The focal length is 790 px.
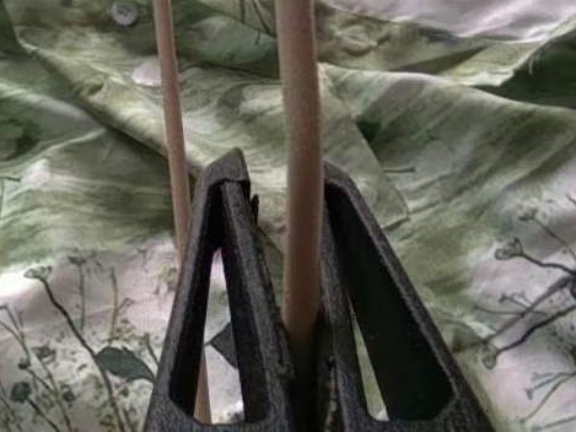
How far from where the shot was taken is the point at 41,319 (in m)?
0.29

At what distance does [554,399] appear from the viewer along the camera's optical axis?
0.28m

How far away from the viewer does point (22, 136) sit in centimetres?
34.2

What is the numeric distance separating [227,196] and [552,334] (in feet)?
0.67

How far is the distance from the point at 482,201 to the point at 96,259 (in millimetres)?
149

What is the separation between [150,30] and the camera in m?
0.35

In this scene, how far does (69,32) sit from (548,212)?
211mm

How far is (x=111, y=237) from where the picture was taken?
0.31 m

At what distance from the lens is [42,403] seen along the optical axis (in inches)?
10.99

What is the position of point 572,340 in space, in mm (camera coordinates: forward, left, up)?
(280, -96, -42)

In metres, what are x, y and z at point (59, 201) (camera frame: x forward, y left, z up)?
(0.311, 0.092, 0.006)

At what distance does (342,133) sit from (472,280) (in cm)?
7.6

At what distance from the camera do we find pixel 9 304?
0.29 m

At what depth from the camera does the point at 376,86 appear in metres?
0.32

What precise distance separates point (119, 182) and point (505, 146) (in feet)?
0.49

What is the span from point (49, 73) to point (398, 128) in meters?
0.15

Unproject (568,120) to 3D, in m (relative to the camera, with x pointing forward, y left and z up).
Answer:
(0.286, -0.097, 0.033)

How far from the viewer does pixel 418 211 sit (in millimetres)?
314
